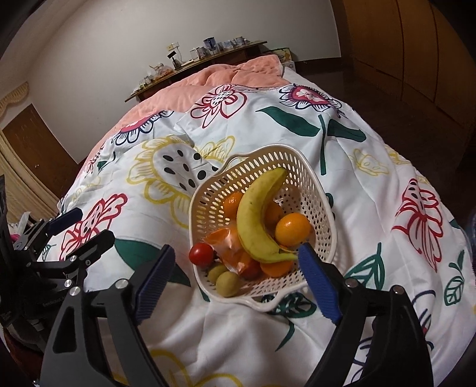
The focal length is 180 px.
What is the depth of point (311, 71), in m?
2.269
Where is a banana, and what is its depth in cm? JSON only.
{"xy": [256, 242], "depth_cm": 18.7}
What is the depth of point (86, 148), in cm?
269.4
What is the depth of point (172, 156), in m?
0.325
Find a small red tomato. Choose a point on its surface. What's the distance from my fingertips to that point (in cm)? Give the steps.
Where the fingertips would meet: at (238, 247), depth ≈ 12.9 cm
Small red tomato: at (200, 255), depth ≈ 19.7 cm
Forward = object depth - fingertip depth = 19.7 - 12.9 = 6.8 cm
Right of the fingertips ≈ -4.1 cm
Down from the fingertips ≈ 3.0 cm
Total distance = sqrt(forward^2 + right^2 + down^2) = sqrt(6.8^2 + (-4.1)^2 + 3.0^2) = 8.5 cm
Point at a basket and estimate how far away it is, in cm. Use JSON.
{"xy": [301, 194], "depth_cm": 23.2}
